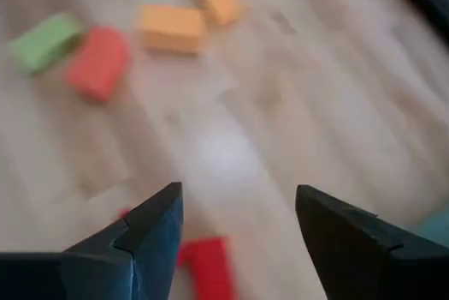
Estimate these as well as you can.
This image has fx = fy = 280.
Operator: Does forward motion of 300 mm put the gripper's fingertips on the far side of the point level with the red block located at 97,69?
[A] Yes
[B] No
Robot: [A] Yes
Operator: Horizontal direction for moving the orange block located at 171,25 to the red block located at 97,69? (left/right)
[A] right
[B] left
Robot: [B] left
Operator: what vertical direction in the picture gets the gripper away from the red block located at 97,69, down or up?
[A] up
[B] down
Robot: [B] down
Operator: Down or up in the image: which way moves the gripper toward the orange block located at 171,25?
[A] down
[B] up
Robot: [B] up
